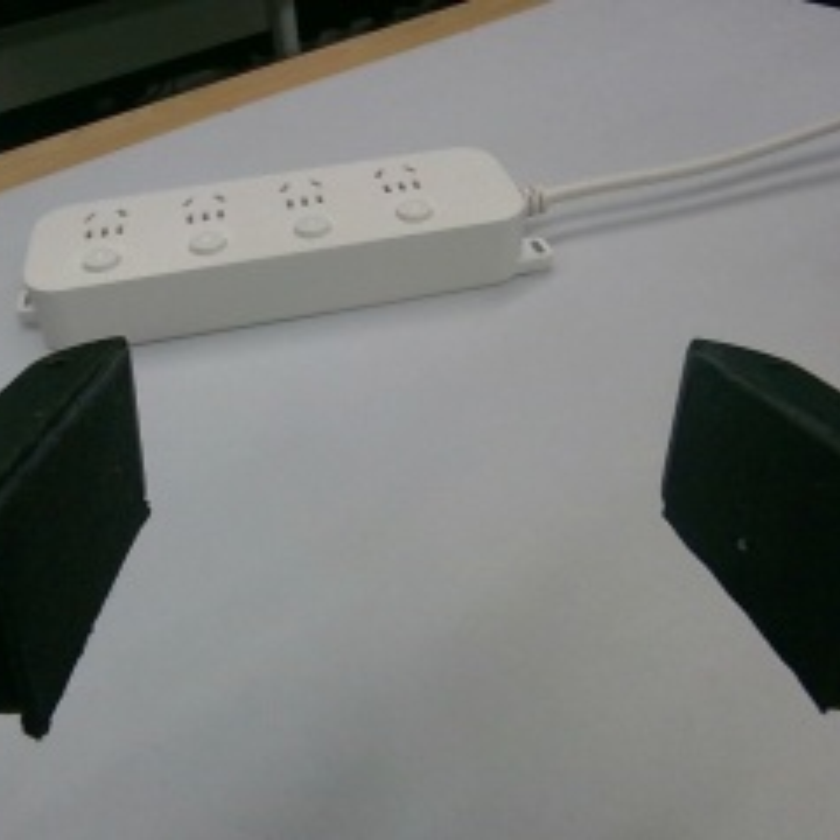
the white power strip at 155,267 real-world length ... 0.20 m
